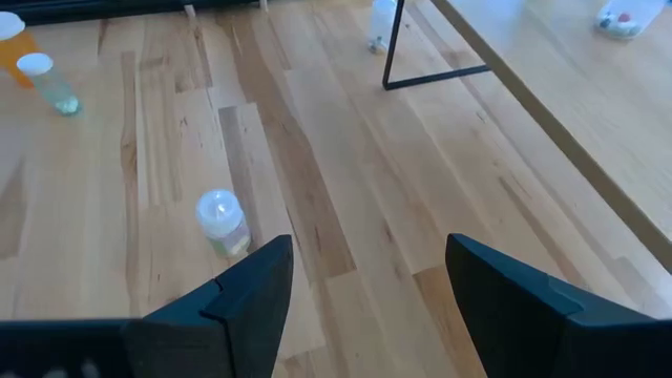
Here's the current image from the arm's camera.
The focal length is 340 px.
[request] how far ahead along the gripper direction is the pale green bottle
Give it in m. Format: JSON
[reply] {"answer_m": 0.133}
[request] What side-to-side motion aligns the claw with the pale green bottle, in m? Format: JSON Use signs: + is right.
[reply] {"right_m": -0.099}
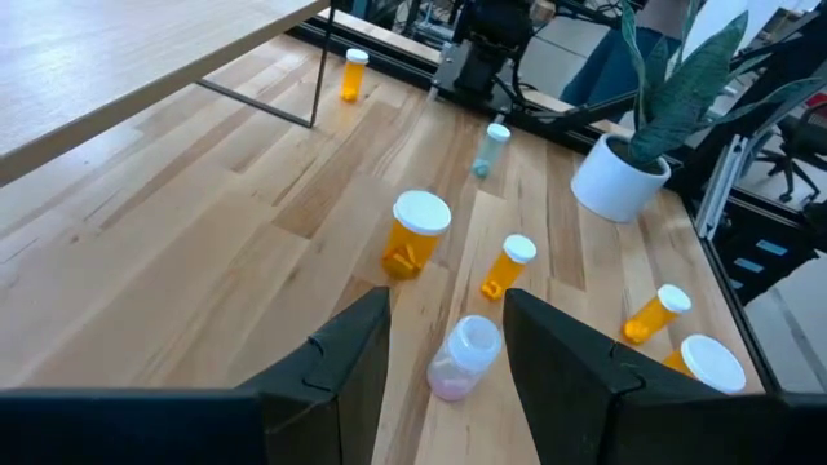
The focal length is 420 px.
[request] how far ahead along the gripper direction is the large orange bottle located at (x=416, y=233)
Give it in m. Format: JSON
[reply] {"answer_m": 0.208}
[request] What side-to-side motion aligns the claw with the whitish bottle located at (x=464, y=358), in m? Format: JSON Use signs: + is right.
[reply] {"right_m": 0.019}
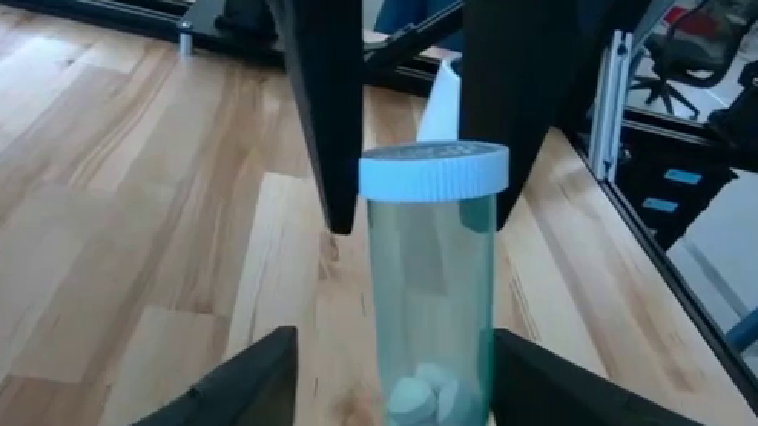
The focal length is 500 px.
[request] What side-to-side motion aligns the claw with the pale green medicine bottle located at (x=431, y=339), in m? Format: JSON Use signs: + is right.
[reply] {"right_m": 0.003}
